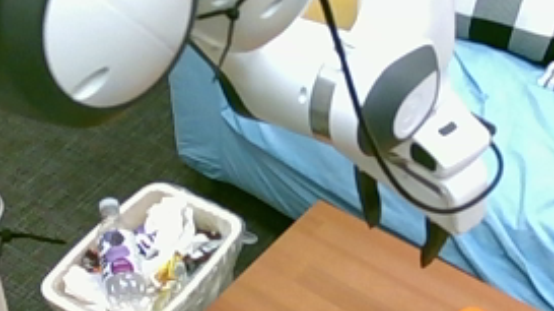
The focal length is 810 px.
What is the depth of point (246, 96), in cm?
71.6
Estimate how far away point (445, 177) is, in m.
0.760
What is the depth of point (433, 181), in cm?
79.7
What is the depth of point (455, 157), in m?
0.745
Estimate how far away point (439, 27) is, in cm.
69.4
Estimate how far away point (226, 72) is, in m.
0.699
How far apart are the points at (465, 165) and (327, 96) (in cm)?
18.1
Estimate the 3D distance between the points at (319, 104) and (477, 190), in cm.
20.4
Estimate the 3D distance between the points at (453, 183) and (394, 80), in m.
0.153
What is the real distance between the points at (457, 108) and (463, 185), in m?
0.075
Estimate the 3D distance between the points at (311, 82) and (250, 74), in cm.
5.8
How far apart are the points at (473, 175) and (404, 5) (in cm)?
18.7
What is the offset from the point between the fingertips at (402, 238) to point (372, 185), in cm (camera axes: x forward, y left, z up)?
-2.5, 3.9, 5.9
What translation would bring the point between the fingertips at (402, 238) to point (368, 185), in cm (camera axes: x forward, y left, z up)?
-2.1, 4.3, 6.0
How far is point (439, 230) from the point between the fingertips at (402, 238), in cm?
8.4
